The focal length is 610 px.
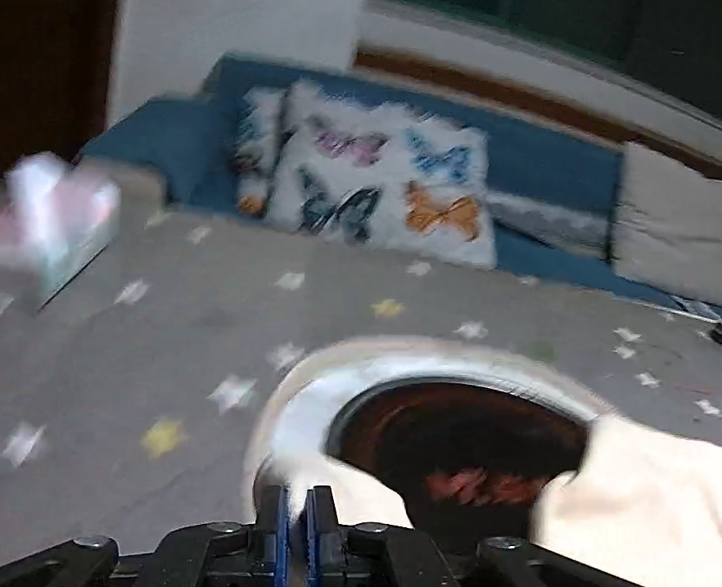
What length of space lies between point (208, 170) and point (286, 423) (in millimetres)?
1331

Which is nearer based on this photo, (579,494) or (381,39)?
(579,494)

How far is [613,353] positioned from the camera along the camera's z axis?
1.810ft

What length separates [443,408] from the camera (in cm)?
41.2

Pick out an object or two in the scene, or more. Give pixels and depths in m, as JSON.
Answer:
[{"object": "dark round plate", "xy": [456, 441], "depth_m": 0.381}, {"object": "cream cloth", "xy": [693, 539], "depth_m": 0.329}, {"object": "tissue box", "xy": [38, 237], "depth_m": 0.376}]

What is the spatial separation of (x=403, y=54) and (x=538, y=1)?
87.4 cm

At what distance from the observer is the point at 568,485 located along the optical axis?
13.79 inches

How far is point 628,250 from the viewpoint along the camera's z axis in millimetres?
1944

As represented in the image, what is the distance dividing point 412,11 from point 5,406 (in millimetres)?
2386

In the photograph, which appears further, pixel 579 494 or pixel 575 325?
pixel 575 325

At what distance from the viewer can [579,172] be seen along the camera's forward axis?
6.406ft

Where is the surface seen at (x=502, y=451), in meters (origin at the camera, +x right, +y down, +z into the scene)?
(0.094, 0.101, 0.384)

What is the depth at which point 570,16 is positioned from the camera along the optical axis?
2538 mm

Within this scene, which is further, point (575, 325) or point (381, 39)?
point (381, 39)

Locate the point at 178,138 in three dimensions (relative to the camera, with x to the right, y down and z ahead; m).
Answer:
(-0.427, -0.378, 1.388)

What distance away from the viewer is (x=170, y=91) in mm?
1886

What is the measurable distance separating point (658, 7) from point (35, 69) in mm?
2781

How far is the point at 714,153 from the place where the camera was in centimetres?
269.3
